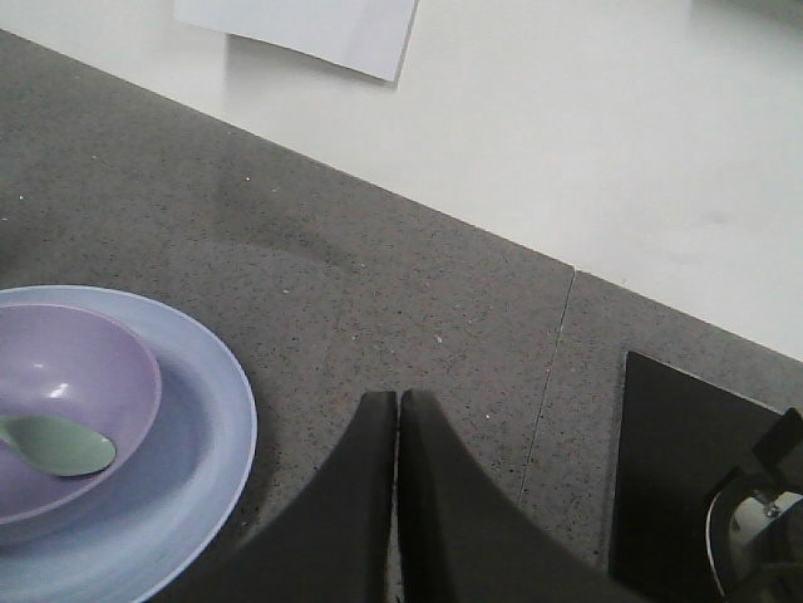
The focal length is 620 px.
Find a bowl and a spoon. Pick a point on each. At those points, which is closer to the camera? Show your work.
Bowl: at (73, 364), depth ≈ 36.8 cm
Spoon: at (54, 445), depth ≈ 33.3 cm
Depths: 33.3 < 36.8
Closer to the camera: spoon
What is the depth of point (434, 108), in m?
0.61
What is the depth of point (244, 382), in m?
0.38
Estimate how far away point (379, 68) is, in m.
0.60
